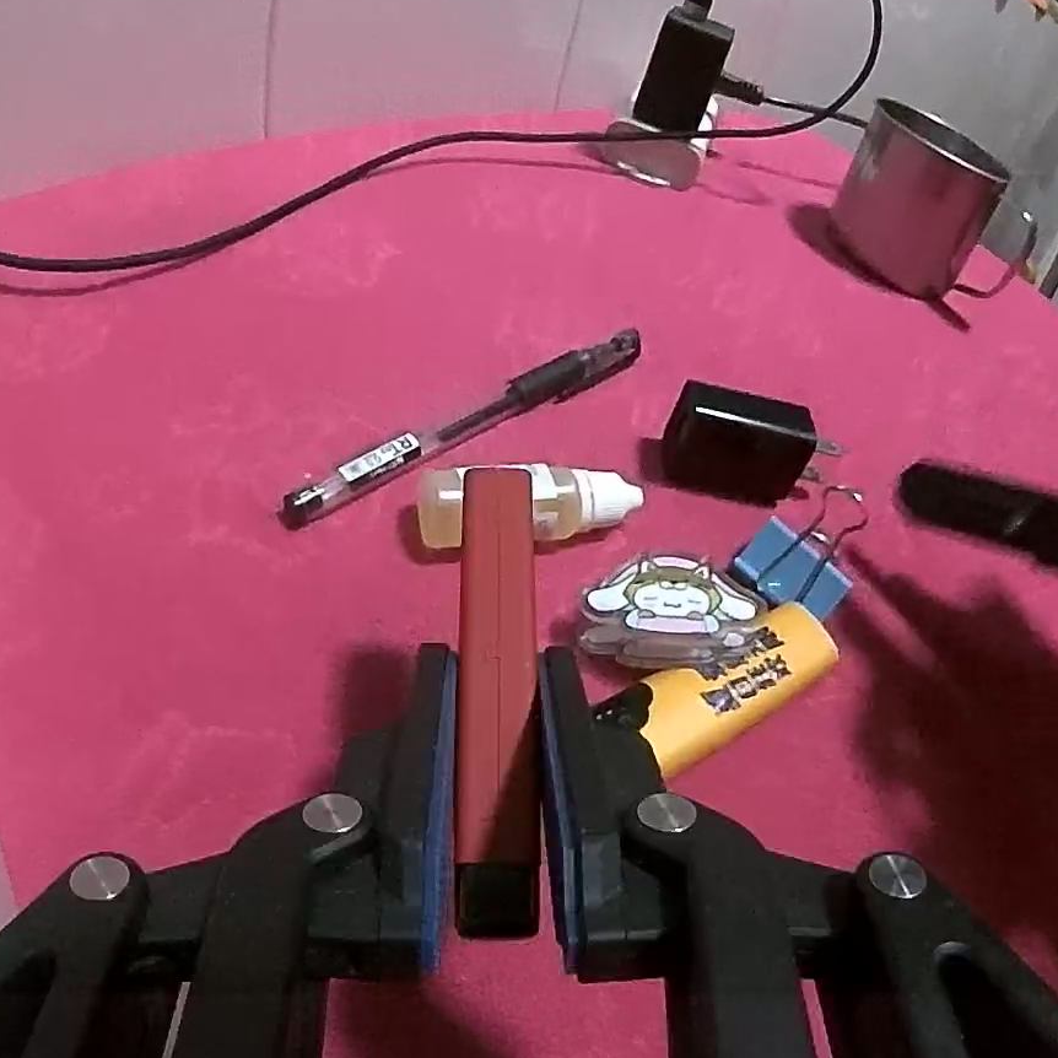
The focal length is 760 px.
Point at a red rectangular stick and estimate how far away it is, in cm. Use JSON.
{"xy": [497, 659], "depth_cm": 11.3}
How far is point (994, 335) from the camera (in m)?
0.365
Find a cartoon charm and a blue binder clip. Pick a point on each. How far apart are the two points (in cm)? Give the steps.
Cartoon charm: pixel (667, 610), depth ≈ 17.4 cm
Blue binder clip: pixel (798, 567), depth ≈ 19.9 cm
Difference across the image ≈ 4.5 cm
Depth difference = 19.9 − 17.4 = 2.5 cm
Distance = √(difference across the image² + depth difference²) = √(4.5² + 2.5²) = 5.1 cm
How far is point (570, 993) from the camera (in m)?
0.129
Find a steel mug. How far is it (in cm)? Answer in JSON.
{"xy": [918, 199], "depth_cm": 33.2}
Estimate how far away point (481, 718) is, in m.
0.107
